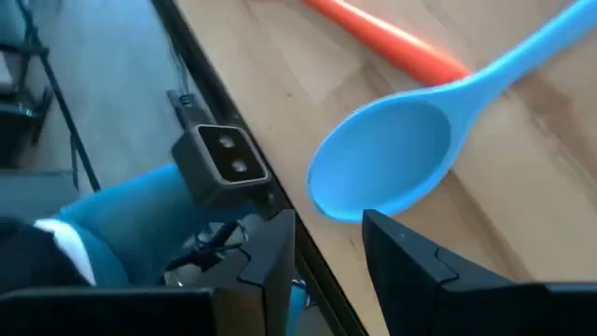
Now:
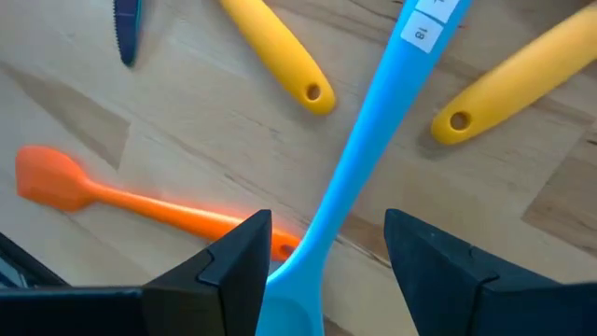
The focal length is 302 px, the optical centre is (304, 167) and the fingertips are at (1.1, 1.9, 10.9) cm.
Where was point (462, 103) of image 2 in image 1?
out of view
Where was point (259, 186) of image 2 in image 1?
[455, 22]
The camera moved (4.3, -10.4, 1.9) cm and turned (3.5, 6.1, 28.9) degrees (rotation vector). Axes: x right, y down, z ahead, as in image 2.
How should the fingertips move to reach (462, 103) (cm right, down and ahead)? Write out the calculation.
In image 1: out of view, so can't triangulate
Estimated depth ≈ 11.2 cm
Right of the camera = (x - centre x) * depth / focal length = (462 - 304) * 11.2 / 302 = 5.9 cm
Down from the camera = (y - centre y) * depth / focal length = (103 - 167) * 11.2 / 302 = -2.4 cm
Offset = (right, down, depth) - fingertips = (5.9, -2.4, 11.2) - (1.1, 1.9, 10.9) = (4.8, -4.3, 0.3) cm
Would closing now pinch that exact spot? no
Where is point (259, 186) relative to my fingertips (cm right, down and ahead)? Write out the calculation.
In image 1: (455, 22)
Lens distortion: small
Without the rotation = (455, 22) rotated by (-3.5, -6.1, -28.9) degrees = (337, 4)
Parallax in y = 4 - 186 = -182 px
Pixels from centre = 4 - 167 = -163 px
Depth = (focal length * move down - pixels from centre * move ahead) / parallax = (302 * (-10.4) - (-163) * 1.9) / (-182) = (-3140.8 - (-309.7)) / (-182) = -2831.1 / (-182) = 15.6 cm
Right of the camera = (x - centre x) * depth / focal length = (259 - 304) * 15.6 / 302 = -2.3 cm
Down from the camera = (y - centre y) * depth / focal length = (186 - 167) * 15.6 / 302 = 1.0 cm
Offset = (right, down, depth) - fingertips = (-2.3, 1.0, 15.6) - (1.1, 1.9, 10.9) = (-3.4, -0.9, 4.7) cm
Would closing now pinch that exact spot? no
